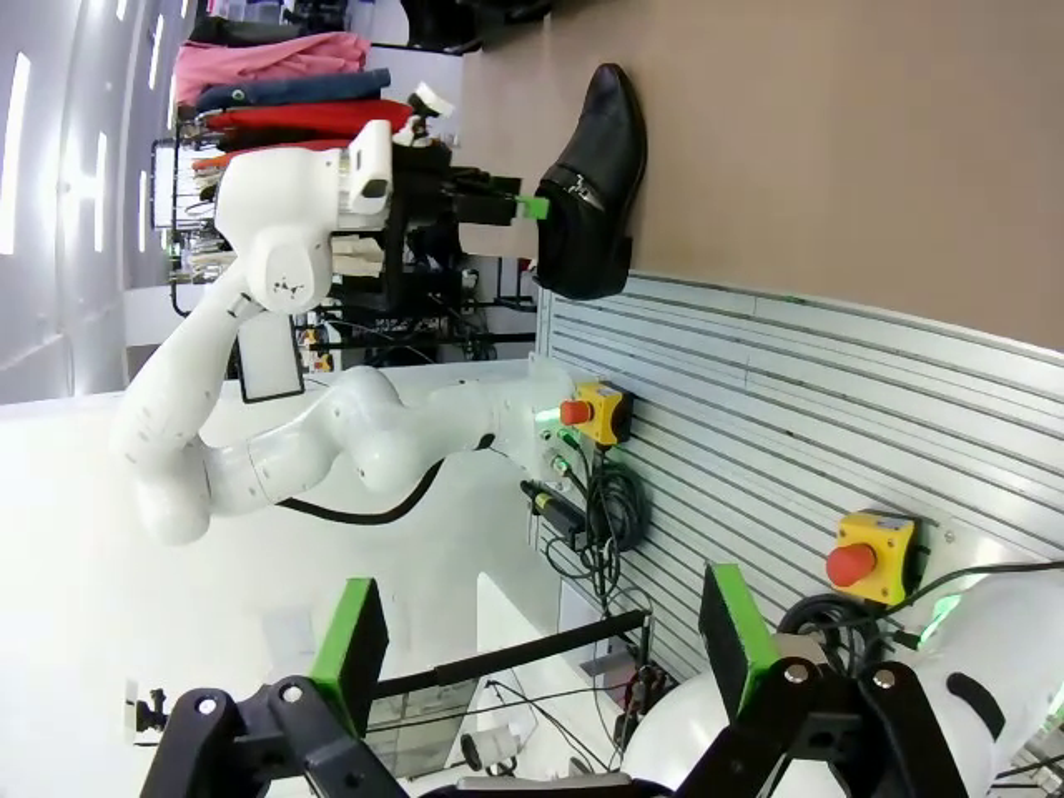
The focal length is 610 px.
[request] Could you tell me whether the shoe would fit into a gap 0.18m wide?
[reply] Yes
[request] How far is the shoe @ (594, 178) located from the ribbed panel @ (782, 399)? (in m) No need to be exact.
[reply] Estimated: 0.33m.
